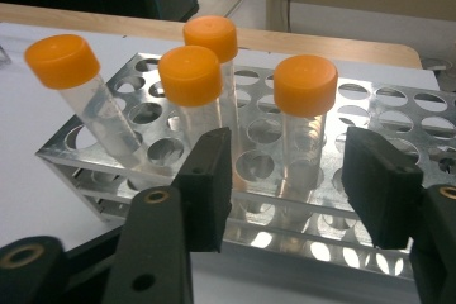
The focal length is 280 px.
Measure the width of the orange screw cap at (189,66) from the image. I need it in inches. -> Maybe 0.7 in.
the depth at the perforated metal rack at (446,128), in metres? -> It's 0.154 m away.
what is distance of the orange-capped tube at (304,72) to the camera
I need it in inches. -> Roughly 3.4 in.
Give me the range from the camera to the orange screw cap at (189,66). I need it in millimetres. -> About 89 mm from the camera.
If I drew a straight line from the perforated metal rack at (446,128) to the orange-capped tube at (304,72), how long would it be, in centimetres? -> I get 11.2 cm.
